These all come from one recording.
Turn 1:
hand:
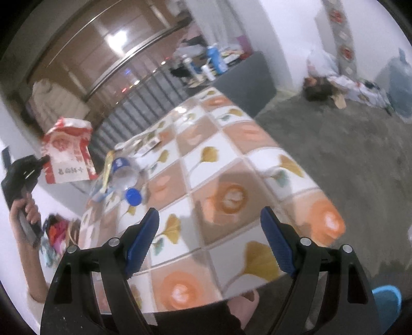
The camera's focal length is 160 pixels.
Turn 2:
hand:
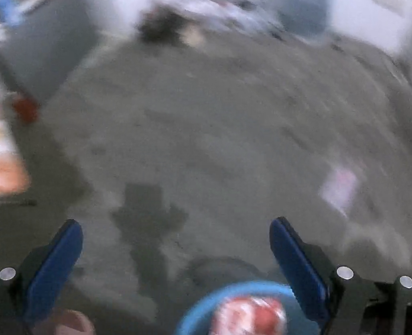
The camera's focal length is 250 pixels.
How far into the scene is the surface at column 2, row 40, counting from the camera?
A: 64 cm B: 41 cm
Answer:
A
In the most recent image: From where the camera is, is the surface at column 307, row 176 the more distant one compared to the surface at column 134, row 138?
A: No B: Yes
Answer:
A
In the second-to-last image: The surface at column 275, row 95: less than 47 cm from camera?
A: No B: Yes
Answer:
A
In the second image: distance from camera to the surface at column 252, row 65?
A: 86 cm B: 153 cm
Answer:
A
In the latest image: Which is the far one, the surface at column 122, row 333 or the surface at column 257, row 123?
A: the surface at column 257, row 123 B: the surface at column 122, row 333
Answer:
A
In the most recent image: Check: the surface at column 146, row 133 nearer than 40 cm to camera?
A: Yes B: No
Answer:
B
